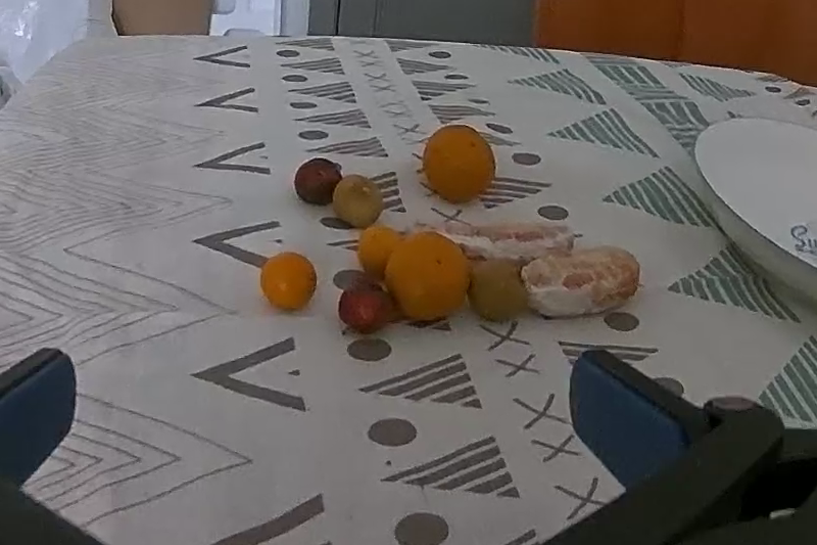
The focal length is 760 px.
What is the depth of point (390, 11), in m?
1.868
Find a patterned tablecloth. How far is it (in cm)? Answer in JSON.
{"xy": [89, 210], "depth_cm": 39.1}
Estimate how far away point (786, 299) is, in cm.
36.3
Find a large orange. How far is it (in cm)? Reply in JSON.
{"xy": [459, 164], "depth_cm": 41.6}
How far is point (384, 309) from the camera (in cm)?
32.6
